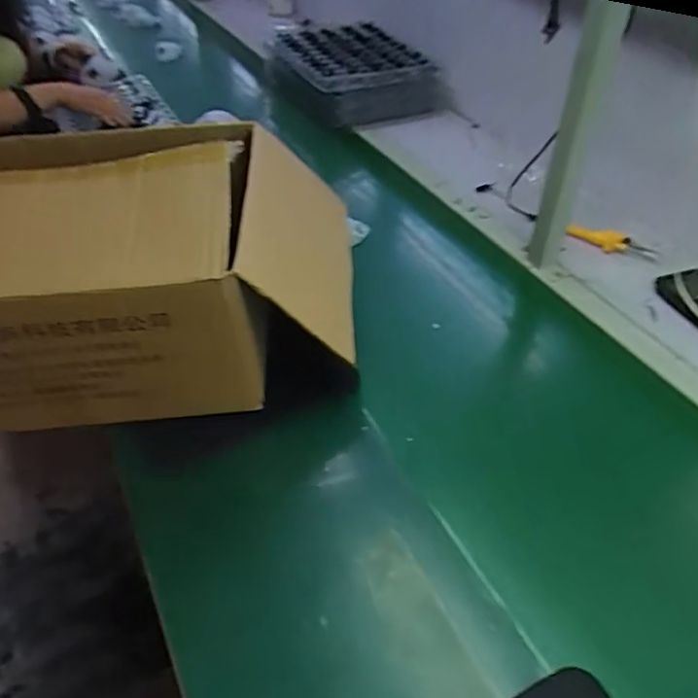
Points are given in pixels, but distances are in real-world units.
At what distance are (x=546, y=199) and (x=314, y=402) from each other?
1.866 ft

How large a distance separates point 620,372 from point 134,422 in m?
0.683

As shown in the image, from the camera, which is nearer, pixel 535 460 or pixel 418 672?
pixel 418 672

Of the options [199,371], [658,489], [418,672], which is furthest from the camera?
[658,489]

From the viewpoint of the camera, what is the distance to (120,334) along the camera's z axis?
2.065 feet

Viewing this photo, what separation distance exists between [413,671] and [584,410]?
50.6cm

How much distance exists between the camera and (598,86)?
0.844 meters

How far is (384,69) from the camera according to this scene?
1.281m

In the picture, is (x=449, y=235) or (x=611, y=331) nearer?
(x=611, y=331)

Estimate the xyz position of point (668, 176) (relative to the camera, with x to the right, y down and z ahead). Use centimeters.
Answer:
(50.6, -27.3, 92.6)

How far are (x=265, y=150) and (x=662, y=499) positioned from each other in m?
0.738

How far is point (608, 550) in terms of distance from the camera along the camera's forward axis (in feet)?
2.814

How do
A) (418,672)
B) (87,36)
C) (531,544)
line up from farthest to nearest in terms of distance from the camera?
1. (87,36)
2. (531,544)
3. (418,672)

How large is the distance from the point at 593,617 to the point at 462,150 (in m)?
1.113

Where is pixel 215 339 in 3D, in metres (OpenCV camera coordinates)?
(-0.147, -0.010, 0.644)

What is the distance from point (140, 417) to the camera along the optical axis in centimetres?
73.7

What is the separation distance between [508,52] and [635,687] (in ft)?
3.785

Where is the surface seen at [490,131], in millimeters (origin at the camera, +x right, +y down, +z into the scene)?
(348, -535, 1440)

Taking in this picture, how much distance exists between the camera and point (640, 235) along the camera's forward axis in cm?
100.6

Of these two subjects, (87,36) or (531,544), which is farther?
(87,36)

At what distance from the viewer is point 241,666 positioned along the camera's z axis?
1.809 ft

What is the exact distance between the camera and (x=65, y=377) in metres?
0.672

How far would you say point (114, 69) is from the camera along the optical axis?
1414 millimetres
